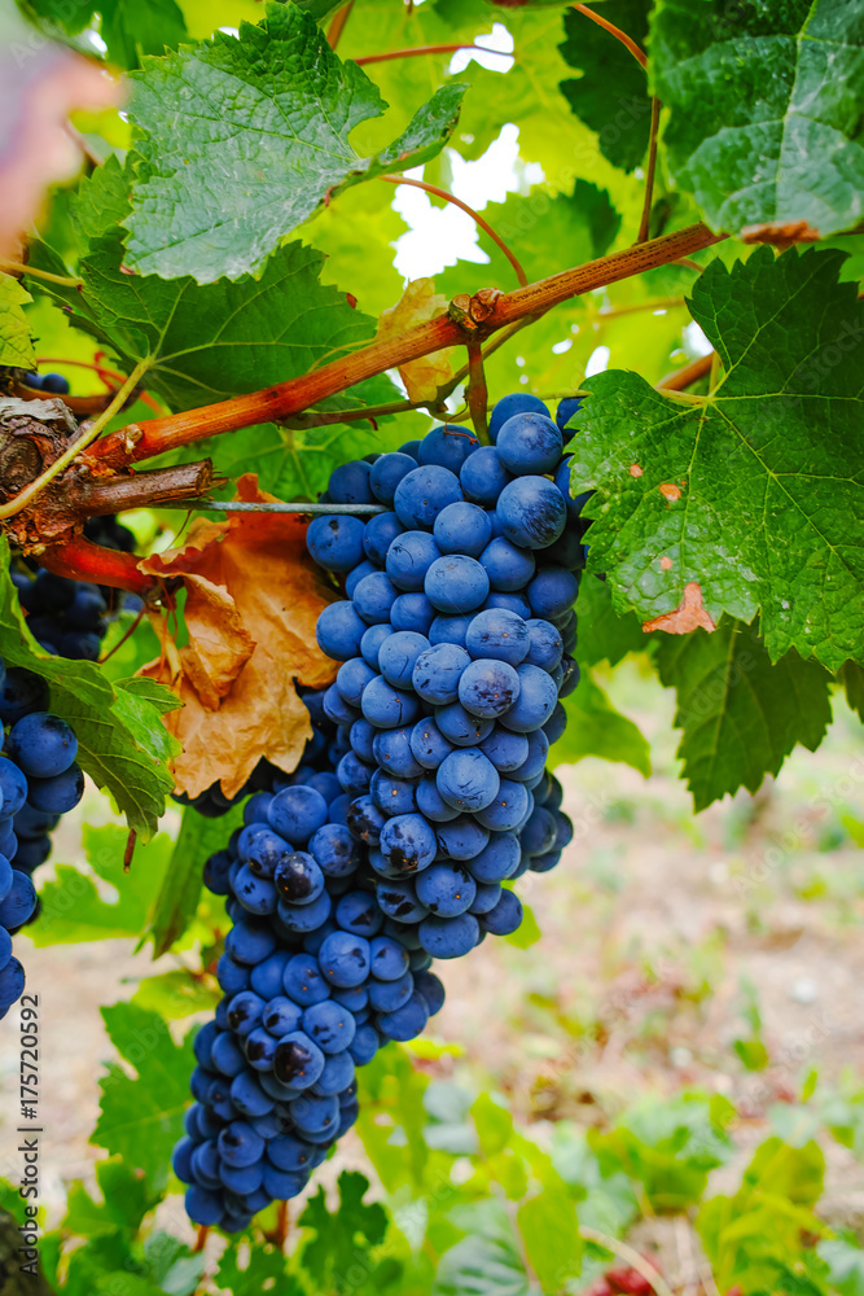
Query: Work out how long the grape bunch at pixel (x=387, y=796) is. Report lengths in cm. No need to be exact. Return JSON.
Result: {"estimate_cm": 22}
Query: The grape bunch at pixel (x=387, y=796) width in cm? No need to be exact. Return JSON.
Result: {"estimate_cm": 7}
Query: Camera-to-dry brown leaf at pixel (x=241, y=644) range in cm? No need to be exact. Return JSON.
Result: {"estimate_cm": 28}
Query: What's the distance between the dry brown leaf at pixel (x=241, y=644) and the grape bunch at pixel (x=387, y=796) in cm? No need to be exact. Return JSON.
Result: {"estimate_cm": 6}
